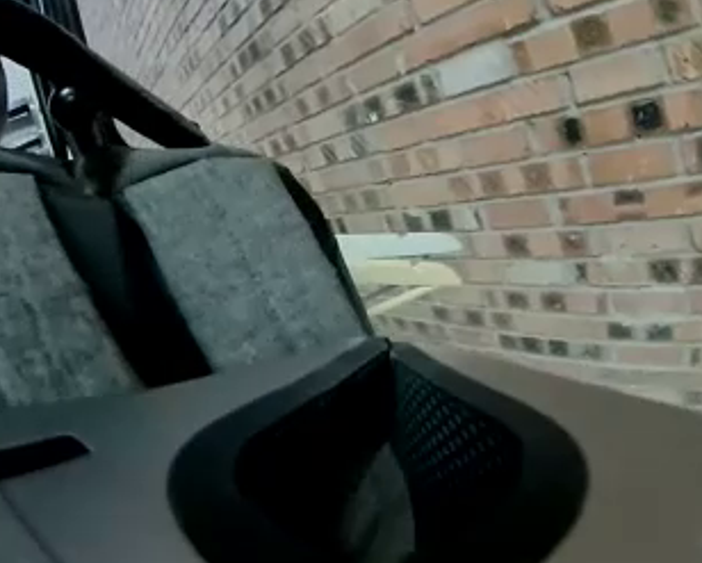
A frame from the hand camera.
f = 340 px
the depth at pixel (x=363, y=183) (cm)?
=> 69.7 cm
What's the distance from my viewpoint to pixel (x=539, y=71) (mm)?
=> 339 mm
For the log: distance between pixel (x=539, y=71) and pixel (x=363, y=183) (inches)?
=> 16.6 in
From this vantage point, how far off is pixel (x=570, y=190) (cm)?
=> 41.4 cm
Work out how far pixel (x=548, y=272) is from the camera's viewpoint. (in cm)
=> 52.6 cm
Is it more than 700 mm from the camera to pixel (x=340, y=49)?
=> No
